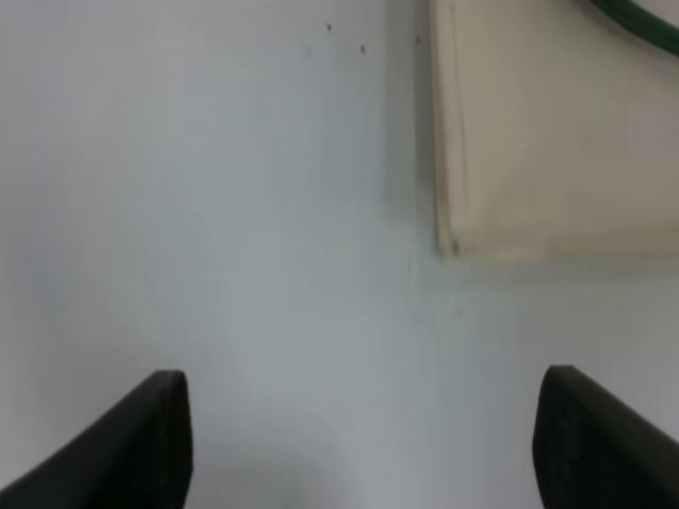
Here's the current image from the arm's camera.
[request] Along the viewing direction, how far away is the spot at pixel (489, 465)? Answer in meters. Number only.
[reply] 0.363
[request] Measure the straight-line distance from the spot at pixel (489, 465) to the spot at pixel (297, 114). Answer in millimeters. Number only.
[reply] 227
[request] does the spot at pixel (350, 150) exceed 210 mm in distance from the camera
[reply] Yes.
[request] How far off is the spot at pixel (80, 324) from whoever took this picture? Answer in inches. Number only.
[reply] 14.5
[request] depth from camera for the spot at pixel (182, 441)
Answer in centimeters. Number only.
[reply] 11.7
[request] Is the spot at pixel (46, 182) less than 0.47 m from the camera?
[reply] Yes.
